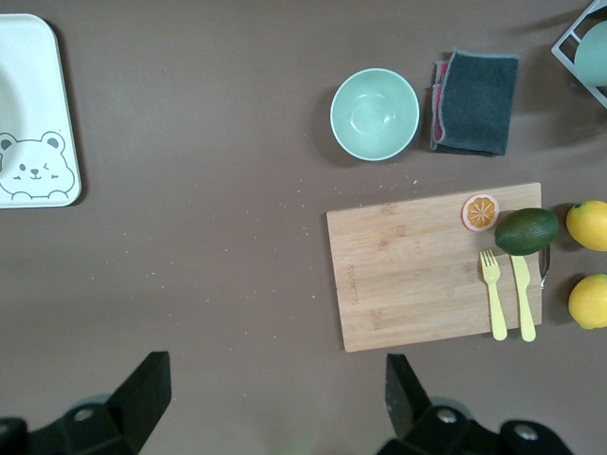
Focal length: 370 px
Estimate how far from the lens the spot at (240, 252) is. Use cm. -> 58.8 centimetres from the camera.
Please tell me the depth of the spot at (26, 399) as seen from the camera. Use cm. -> Somewhere near 64.0 centimetres.
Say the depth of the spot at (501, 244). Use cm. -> Maybe 53.3 centimetres.
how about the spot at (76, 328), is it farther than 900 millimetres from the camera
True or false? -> False
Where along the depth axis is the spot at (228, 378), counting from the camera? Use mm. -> Depth: 635 millimetres.
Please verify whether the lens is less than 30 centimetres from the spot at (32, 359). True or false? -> False
